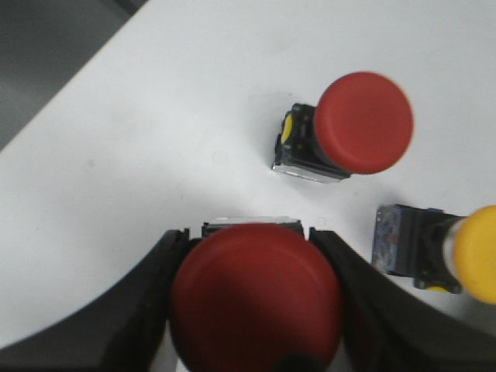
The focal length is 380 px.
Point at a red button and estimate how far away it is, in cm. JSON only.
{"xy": [364, 116], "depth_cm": 14.1}
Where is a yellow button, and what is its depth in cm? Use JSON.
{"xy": [474, 248], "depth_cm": 14.5}
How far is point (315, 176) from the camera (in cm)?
19.8
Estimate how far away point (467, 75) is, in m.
0.24
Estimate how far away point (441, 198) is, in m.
0.23
